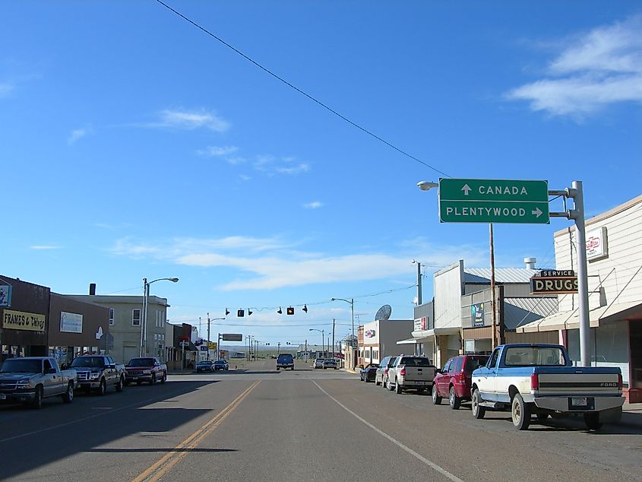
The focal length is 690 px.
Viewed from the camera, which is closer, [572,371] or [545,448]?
[545,448]

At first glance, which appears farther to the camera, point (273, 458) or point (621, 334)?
point (621, 334)

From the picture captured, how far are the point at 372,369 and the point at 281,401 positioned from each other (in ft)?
69.5

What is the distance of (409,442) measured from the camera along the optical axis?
13781 mm

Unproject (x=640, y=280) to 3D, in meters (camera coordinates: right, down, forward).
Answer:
(10.20, 1.25, 22.11)

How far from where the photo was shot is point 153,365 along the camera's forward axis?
43.2 metres

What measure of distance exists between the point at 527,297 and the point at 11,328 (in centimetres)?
2648

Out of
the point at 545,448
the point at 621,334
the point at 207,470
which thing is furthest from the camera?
the point at 621,334

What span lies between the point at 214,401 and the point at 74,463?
15524 mm

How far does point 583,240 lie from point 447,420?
21.7 ft

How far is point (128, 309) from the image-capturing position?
74.4 meters

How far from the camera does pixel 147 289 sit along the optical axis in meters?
54.0

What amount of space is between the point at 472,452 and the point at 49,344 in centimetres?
3448

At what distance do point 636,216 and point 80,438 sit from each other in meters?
17.9

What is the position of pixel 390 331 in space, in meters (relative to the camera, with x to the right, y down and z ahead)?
(7.38, 9.69, 74.00)

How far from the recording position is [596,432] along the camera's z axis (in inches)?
613

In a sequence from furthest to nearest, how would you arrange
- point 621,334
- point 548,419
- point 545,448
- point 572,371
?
1. point 621,334
2. point 548,419
3. point 572,371
4. point 545,448

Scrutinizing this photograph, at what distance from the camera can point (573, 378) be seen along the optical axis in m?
15.1

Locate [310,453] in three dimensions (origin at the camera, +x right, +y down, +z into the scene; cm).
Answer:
(-19, 378, 1236)

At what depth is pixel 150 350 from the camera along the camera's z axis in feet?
246

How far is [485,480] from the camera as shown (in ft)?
31.6

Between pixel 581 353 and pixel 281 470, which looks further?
pixel 581 353

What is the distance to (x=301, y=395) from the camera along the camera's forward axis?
31.0 meters
